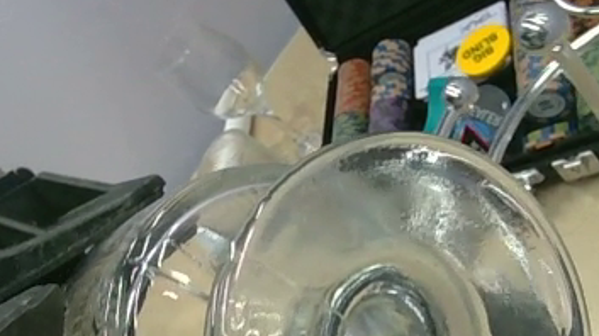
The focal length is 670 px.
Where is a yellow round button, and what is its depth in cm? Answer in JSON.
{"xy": [486, 50], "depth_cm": 56.9}
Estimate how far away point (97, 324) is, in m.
0.157
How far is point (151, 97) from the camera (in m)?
0.883
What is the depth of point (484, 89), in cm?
55.8
